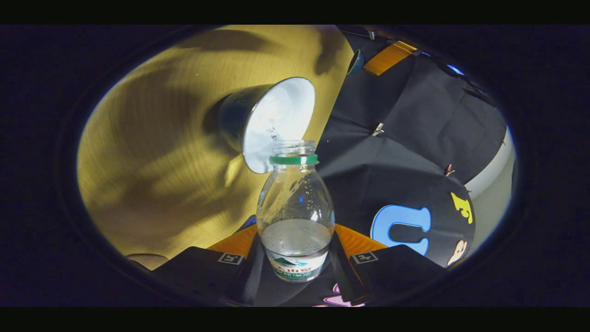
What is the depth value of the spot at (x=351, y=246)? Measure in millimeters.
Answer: Roughly 91 mm.
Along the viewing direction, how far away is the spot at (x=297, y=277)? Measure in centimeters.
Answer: About 11.1 cm.
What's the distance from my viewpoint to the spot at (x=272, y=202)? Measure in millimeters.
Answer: Depth: 100 mm.
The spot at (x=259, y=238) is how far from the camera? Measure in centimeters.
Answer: Close to 11.0 cm.
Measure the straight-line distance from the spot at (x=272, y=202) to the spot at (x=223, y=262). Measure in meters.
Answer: Roughly 0.058 m in a straight line.
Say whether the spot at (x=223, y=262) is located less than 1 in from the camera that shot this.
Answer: Nope.
